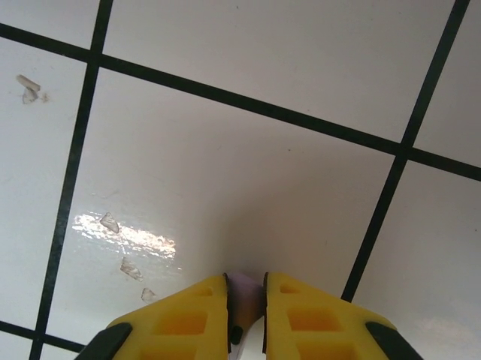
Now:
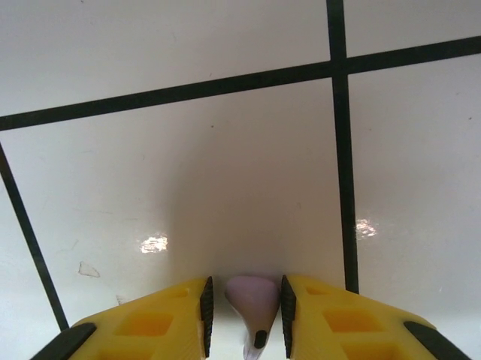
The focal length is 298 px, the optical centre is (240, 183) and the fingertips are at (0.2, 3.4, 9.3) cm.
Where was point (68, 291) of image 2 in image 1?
[77, 233]
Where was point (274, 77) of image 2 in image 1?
[356, 136]
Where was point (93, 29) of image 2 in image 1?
[233, 31]
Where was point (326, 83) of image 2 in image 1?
[390, 158]
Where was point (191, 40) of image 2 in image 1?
[307, 78]
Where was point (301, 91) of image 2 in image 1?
[369, 155]
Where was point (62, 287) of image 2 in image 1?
[74, 227]
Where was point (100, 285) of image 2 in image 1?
[113, 241]
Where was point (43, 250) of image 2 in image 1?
[76, 187]
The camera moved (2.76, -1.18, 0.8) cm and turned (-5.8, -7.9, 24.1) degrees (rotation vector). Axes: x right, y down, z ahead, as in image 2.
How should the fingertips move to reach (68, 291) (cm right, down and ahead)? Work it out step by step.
Same point in image 1: (77, 233)
Lens distortion: small
With the camera's turn undone = (77, 233) rotated by (5.8, 7.9, -24.1) degrees = (154, 250)
Parallax in x = 154 - 68 = 86 px
Pixels from centre = 154 - 240 = -86 px
Depth = (focal length * move right - pixels from centre * move ahead) / parallax = (298 * 2.76 - (-86) * 0.8) / 86 = (822.48 - (-68.8)) / 86 = 891.28 / 86 = 10.4 cm
Right of the camera = (x - centre x) * depth / focal length = (68 - 240) * 10.4 / 298 = -6.0 cm
Down from the camera = (y - centre y) * depth / focal length = (291 - 183) * 10.4 / 298 = 3.8 cm
From the fingertips = (right, down, depth) - fingertips = (-6.0, 3.8, 10.4) - (0.2, 3.4, 9.3) = (-6.2, 0.4, 1.1) cm
Would the fingertips close on that exact spot? no
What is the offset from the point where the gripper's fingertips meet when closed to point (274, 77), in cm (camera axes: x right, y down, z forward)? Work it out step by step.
Same point in image 1: (356, 136)
Lens distortion: small
With the camera's turn undone = (356, 136) rotated by (5.8, 7.9, -24.1) degrees = (370, 45)
Parallax in x = 370 - 274 = 96 px
Pixels from centre = 370 - 240 = 130 px
Depth = (focal length * move right - pixels from centre * move ahead) / parallax = (298 * 2.76 - 130 * 0.8) / 96 = (822.48 - 104) / 96 = 718.48 / 96 = 7.5 cm
Right of the camera = (x - centre x) * depth / focal length = (274 - 240) * 7.5 / 298 = 0.9 cm
Down from the camera = (y - centre y) * depth / focal length = (77 - 183) * 7.5 / 298 = -2.7 cm
From the fingertips = (right, down, depth) - fingertips = (0.9, -2.7, 7.5) - (0.2, 3.4, 9.3) = (0.7, -6.1, -1.8) cm
Would the fingertips close on that exact spot? no
